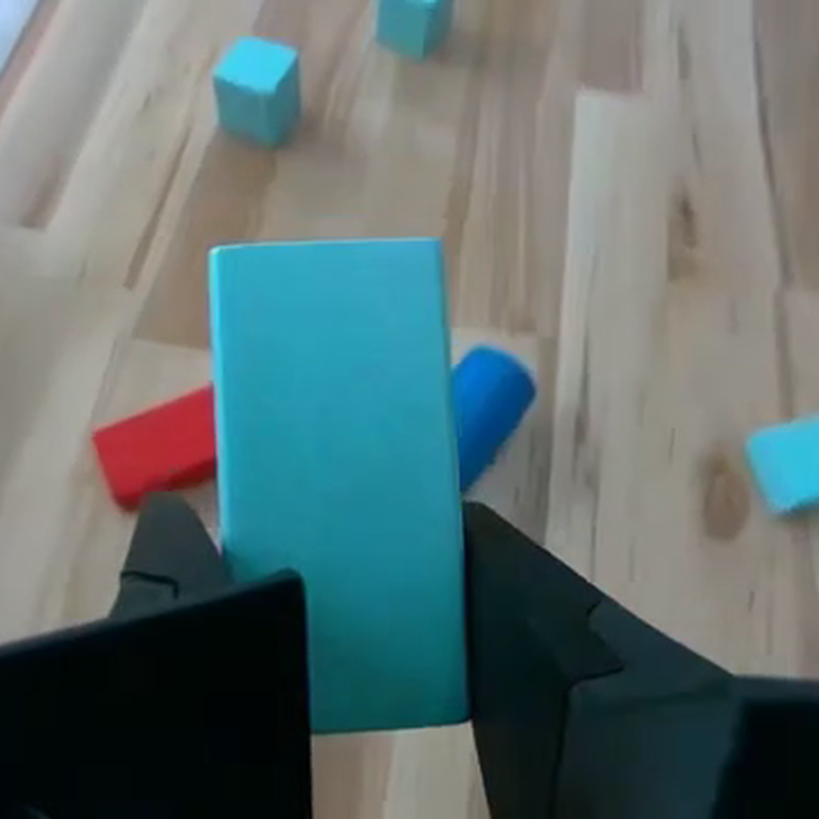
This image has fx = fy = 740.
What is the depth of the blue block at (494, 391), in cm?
26.2
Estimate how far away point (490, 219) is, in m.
0.321
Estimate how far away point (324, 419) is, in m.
0.093
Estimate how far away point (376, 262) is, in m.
0.095
